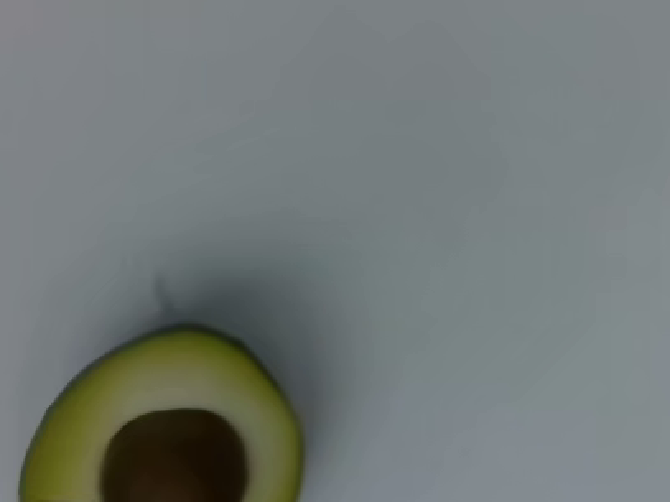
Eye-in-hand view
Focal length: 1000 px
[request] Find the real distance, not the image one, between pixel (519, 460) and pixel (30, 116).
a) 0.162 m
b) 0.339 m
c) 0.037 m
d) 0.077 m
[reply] a) 0.162 m
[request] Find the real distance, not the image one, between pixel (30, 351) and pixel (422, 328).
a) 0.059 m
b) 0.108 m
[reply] b) 0.108 m
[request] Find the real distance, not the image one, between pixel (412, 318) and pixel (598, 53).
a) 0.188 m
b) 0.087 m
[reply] b) 0.087 m
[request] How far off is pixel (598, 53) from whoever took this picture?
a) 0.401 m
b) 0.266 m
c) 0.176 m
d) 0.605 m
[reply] b) 0.266 m
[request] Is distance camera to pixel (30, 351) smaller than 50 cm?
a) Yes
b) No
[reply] a) Yes
